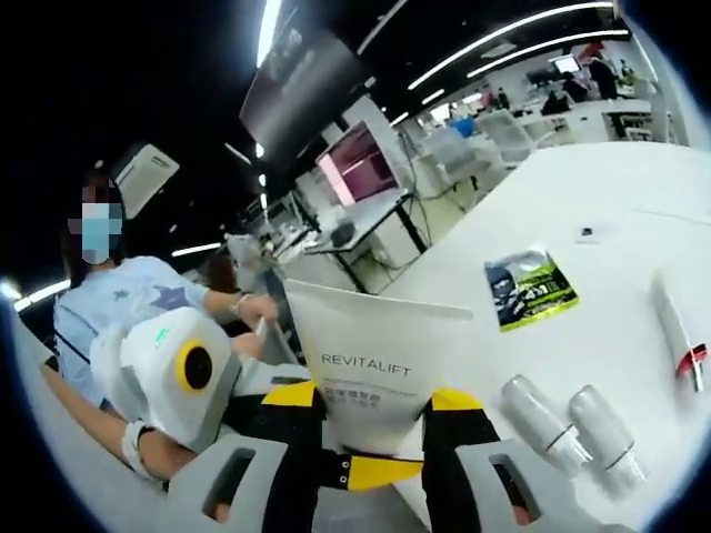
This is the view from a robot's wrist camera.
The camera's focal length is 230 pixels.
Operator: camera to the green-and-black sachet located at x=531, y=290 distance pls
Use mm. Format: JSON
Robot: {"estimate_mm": 273}
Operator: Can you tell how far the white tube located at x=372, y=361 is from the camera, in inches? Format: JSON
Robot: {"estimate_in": 3.0}
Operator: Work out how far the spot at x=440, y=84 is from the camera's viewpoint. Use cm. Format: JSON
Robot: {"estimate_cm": 361.2}
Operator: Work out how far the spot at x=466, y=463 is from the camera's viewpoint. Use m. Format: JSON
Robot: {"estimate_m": 0.047}
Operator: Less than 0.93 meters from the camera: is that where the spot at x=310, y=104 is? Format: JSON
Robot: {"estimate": true}
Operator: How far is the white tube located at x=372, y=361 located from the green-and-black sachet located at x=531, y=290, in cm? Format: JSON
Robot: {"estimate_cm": 29.9}
